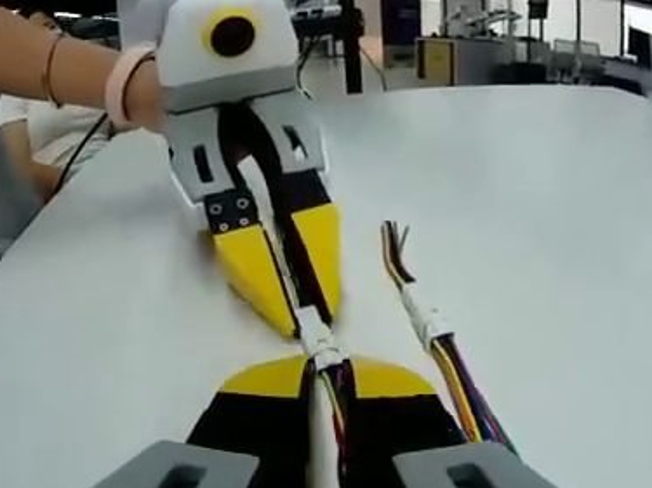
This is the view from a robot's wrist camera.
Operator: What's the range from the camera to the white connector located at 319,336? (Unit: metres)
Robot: 0.141 metres.
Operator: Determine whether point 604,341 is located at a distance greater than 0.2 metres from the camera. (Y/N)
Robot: N.
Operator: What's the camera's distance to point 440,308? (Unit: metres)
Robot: 0.156 metres.
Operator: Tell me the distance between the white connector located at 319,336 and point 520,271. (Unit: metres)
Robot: 0.107 metres.
